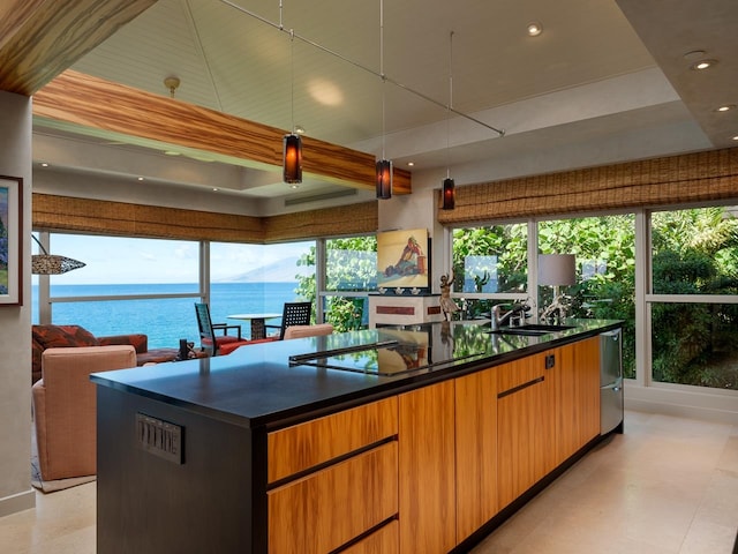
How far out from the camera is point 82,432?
3338mm

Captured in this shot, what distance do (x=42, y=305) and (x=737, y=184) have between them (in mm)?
7786

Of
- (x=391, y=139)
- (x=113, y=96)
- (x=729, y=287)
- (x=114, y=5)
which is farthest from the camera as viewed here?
(x=391, y=139)

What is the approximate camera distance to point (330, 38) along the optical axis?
3.84 m

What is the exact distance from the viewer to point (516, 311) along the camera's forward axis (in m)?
4.04

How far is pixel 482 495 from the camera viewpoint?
2.40 metres

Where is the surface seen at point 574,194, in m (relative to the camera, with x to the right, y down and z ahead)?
(2.10, -0.84, 5.20)

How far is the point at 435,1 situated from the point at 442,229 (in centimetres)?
328

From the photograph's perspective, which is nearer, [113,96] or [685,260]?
[113,96]

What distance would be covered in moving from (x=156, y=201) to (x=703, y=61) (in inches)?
268

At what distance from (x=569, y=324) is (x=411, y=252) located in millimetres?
2511

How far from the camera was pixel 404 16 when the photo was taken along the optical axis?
3.50m

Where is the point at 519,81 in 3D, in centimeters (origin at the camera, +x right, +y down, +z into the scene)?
(130, -168, 439)

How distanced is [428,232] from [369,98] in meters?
1.86

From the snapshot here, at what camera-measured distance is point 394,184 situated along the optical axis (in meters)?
6.11

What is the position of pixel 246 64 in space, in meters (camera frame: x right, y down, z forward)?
(-1.06, -1.84, 4.40)

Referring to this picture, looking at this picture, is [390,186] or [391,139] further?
[391,139]

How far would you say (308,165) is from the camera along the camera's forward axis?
16.8 ft

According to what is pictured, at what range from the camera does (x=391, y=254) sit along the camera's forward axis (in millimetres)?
6492

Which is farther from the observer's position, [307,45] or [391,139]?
[391,139]

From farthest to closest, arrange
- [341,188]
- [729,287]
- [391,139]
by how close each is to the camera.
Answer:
[341,188]
[391,139]
[729,287]

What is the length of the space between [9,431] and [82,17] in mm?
2259

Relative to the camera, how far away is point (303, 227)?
8070 mm
